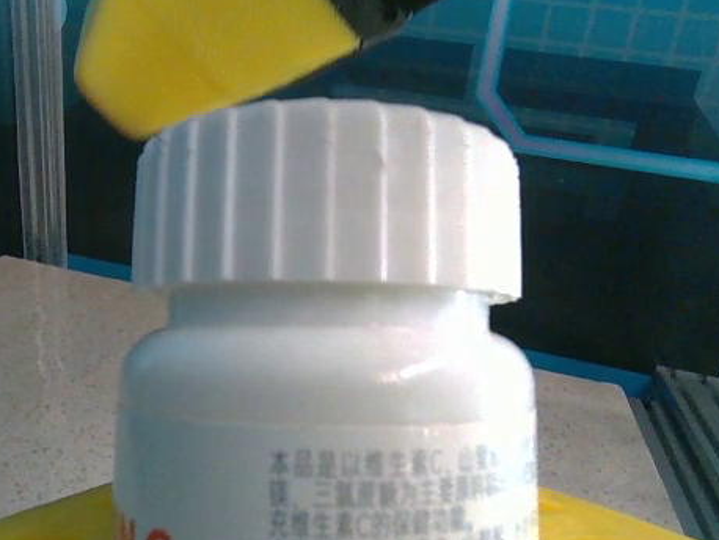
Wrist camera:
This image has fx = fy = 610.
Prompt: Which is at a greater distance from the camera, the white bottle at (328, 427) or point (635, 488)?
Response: Point (635, 488)

